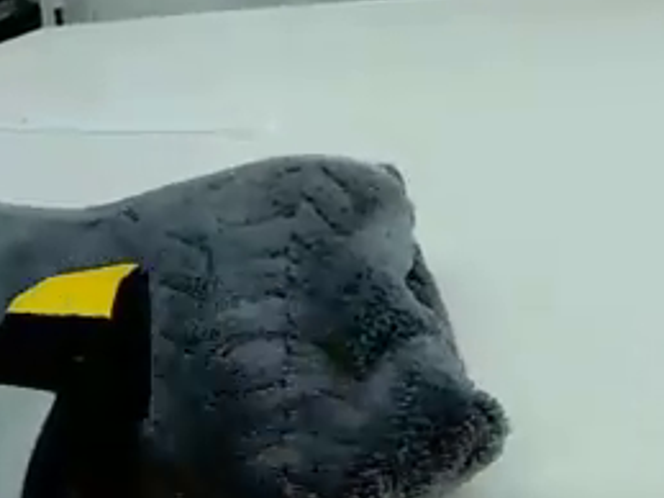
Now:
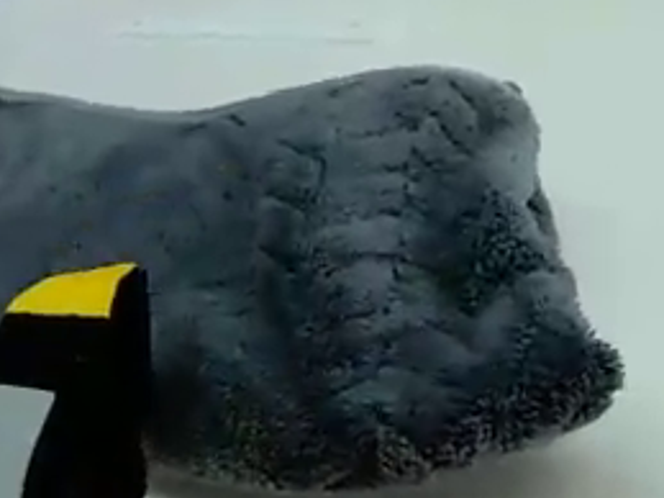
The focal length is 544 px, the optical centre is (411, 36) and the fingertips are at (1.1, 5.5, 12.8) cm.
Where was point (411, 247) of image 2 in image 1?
[299, 324]
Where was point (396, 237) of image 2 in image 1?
[283, 316]
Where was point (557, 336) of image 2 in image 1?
[437, 391]
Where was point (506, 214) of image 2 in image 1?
[383, 287]
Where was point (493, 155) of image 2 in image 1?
[368, 233]
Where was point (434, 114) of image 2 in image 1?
[309, 199]
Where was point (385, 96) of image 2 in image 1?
[263, 186]
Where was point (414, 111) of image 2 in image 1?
[290, 198]
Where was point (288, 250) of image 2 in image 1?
[185, 333]
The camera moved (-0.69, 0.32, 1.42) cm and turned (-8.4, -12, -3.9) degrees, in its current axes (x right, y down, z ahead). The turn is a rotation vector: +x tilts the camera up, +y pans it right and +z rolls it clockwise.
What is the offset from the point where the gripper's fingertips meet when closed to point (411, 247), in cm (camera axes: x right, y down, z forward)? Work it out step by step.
In image 1: (299, 324)
Lens distortion: too large to triangulate
Depth by eye ≈ 13.9 cm
Right of the camera ≈ 0.0 cm
Down from the camera ≈ 5.7 cm
From the fingertips = (right, down, depth) − fingertips = (0.0, 5.7, 13.9) − (1.1, 5.5, 12.8) = (-1.1, 0.2, 1.1) cm
Is that point where the fingertips would close? maybe
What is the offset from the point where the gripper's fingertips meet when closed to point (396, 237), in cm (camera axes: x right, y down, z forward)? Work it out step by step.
In image 1: (283, 316)
Lens distortion: too large to triangulate
Depth by eye ≈ 14.1 cm
Right of the camera ≈ -0.4 cm
Down from the camera ≈ 5.5 cm
From the fingertips = (right, down, depth) − fingertips = (-0.4, 5.5, 14.1) − (1.1, 5.5, 12.8) = (-1.5, 0.0, 1.3) cm
Is that point where the fingertips would close? maybe
